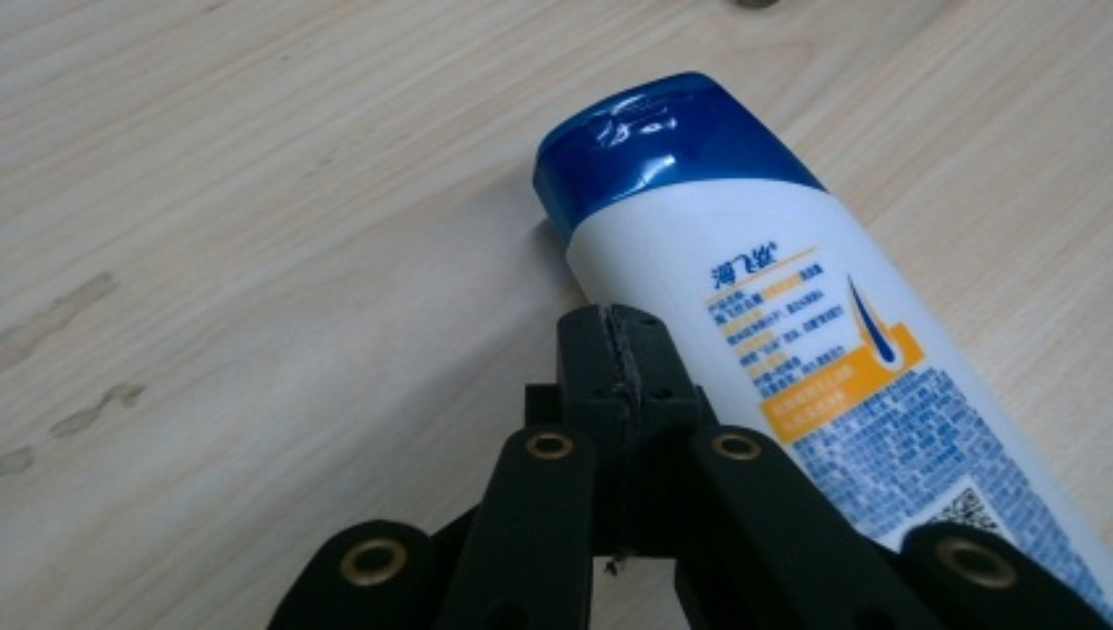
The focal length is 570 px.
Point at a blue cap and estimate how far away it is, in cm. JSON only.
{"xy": [670, 135], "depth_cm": 12.0}
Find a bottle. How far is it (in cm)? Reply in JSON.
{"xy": [712, 240], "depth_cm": 11.4}
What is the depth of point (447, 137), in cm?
14.3
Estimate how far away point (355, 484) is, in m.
0.118
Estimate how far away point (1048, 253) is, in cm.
14.5
